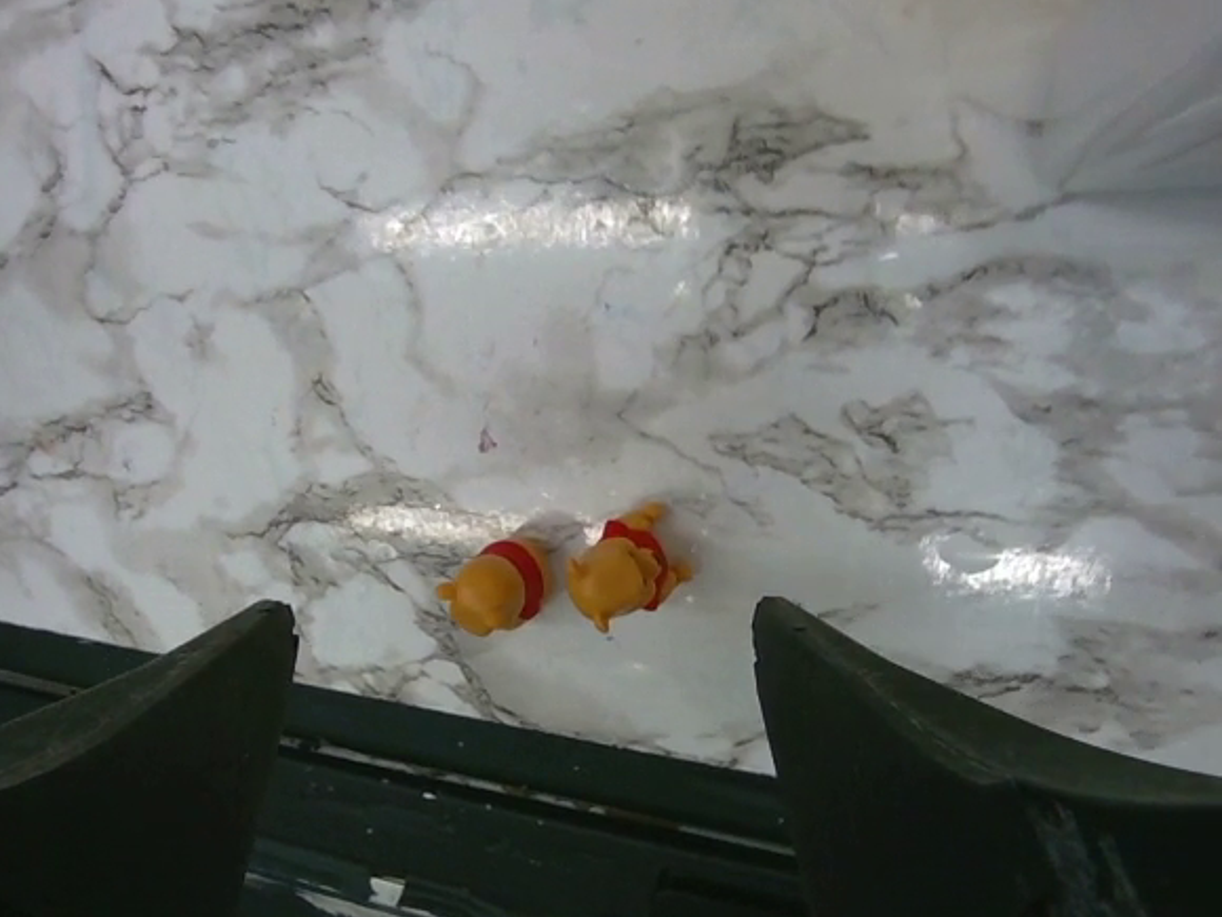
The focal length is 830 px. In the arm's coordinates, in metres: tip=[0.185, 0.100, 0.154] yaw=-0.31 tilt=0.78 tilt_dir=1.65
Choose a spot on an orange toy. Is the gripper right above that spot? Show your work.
Orange toy: at (624, 574)
Spot straight below the gripper: (682, 500)
Offset right in the picture ≈ -0.008 m
Offset up in the picture ≈ -0.015 m
Picture right, in the arm's axes = (cos(yaw), sin(yaw)) = (cos(-0.31), sin(-0.31)) = (0.952, -0.305)
Picture up, in the arm's axes = (-sin(yaw), cos(yaw)) = (0.305, 0.952)
Move = offset right × picture right + offset up × picture up = -0.008 × (0.952, -0.305) + (-0.015) × (0.305, 0.952) = (-0.012, -0.012) m
Target = tip + move = (0.185, 0.100) + (-0.012, -0.012) = (0.173, 0.088) m
Length of the move = √((-0.012)² + (-0.012)²) = 0.017 m
Lined up (within 0.02 m)? 0.017 < 0.02, so yes
